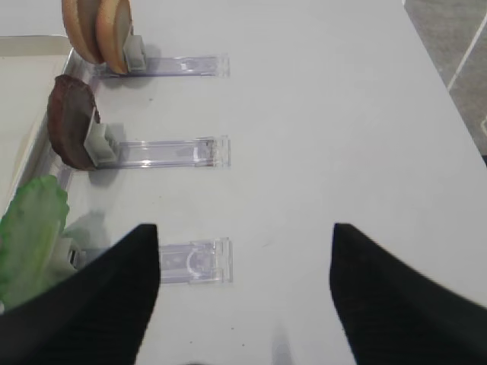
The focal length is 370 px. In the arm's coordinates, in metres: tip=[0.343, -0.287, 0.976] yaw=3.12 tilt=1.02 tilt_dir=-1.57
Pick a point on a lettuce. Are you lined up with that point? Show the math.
Lettuce: at (30, 236)
Going straight down, the gripper lands at: (249, 361)
Error right in the image ≈ -0.151 m
Error up in the image ≈ 0.065 m
Image right, in the arm's axes = (cos(yaw), sin(yaw)) = (cos(3.12), sin(3.12)) = (-1.000, 0.022)
Image up, in the arm's axes = (-sin(yaw), cos(yaw)) = (-0.022, -1.000)
Move = error right · image right + error up · image up = -0.151 · (-1.000, 0.022) + 0.065 · (-0.022, -1.000) = (0.150, -0.068) m
New position = tip + move = (0.343, -0.287) + (0.150, -0.068) = (0.493, -0.355) m
Length of the move = √(0.150² + (-0.068)²) = 0.165 m
Lined up (within 0.02 m)? 0.165 ≥ 0.02, so no
